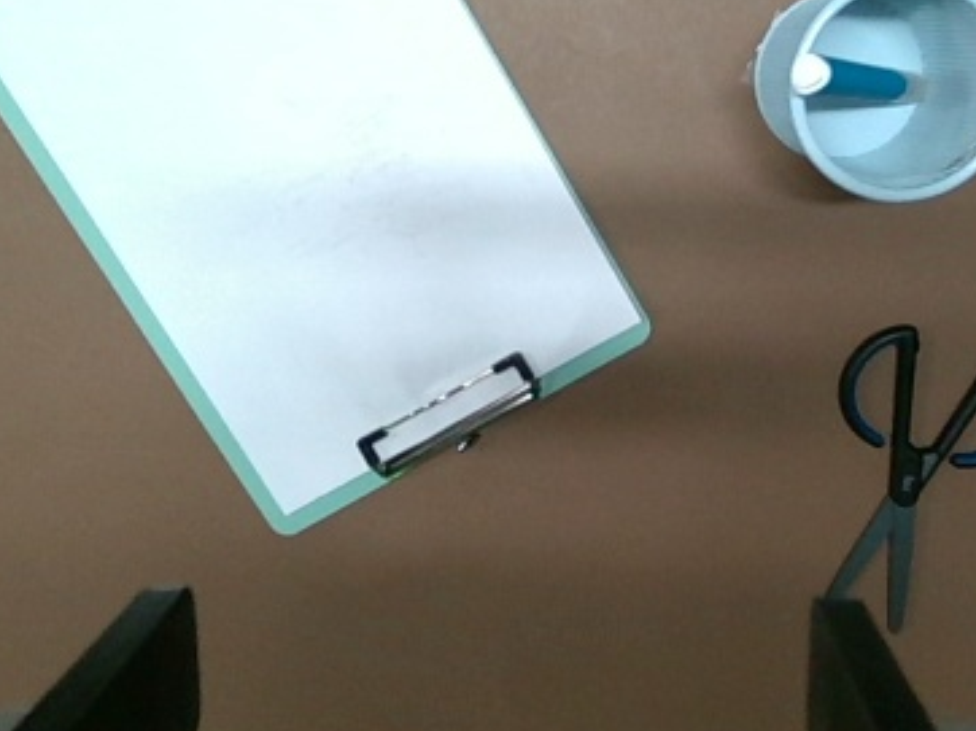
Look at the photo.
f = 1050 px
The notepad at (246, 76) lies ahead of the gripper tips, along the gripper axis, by 349 mm.
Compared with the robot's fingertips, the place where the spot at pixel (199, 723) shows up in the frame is lower.
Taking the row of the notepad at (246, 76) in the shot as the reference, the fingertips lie below it.
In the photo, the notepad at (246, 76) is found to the left of the gripper.
